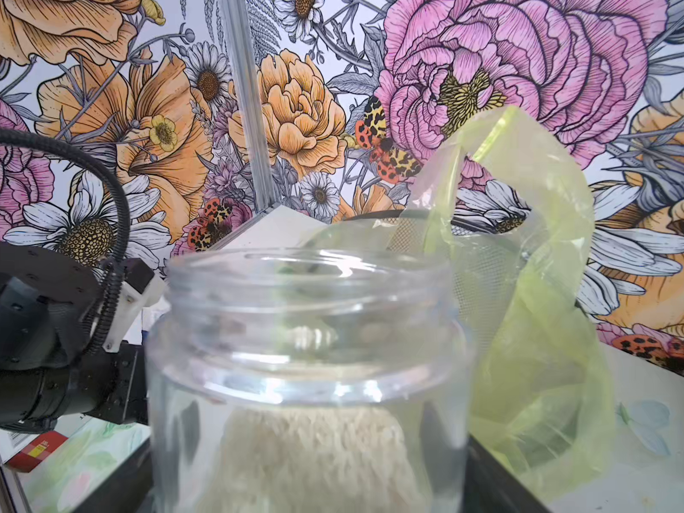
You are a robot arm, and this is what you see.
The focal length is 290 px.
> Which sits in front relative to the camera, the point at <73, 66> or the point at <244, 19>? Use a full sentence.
In the comparison between the point at <73, 66> and the point at <244, 19>, the closer to the camera is the point at <73, 66>.
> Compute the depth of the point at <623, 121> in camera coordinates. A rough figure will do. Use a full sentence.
The distance between the lens and the point at <623, 121> is 39 centimeters.
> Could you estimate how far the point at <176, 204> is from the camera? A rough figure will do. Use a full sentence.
The image puts the point at <176, 204> at a depth of 61 centimeters.
